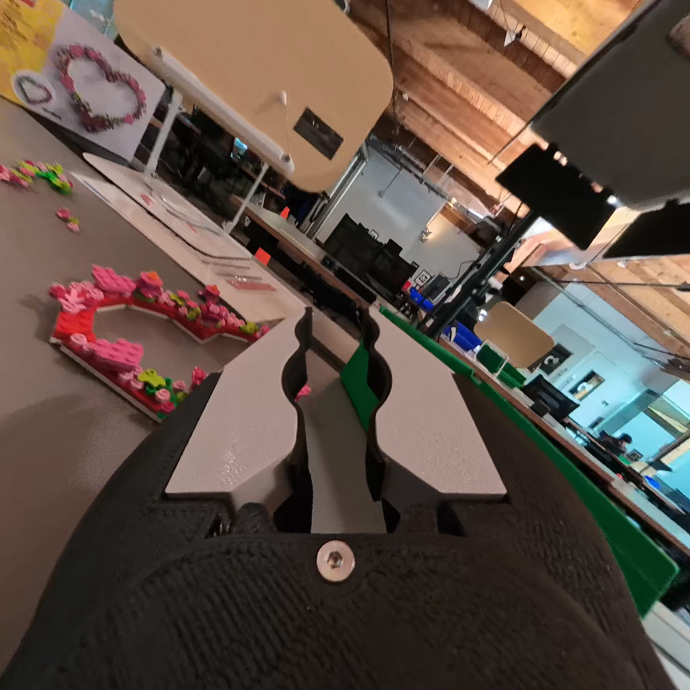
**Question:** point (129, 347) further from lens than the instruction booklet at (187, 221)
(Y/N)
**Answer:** N.

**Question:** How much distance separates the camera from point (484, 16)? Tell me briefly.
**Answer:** 3370mm, roughly.

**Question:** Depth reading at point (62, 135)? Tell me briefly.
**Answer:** Around 440mm.

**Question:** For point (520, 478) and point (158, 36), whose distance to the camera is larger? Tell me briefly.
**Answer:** Point (158, 36).

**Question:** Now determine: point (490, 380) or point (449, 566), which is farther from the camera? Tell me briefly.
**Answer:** Point (490, 380).

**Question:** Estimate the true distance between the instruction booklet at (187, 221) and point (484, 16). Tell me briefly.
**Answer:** Roughly 4722mm in a straight line.

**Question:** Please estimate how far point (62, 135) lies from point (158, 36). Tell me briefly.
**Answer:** Around 193mm.

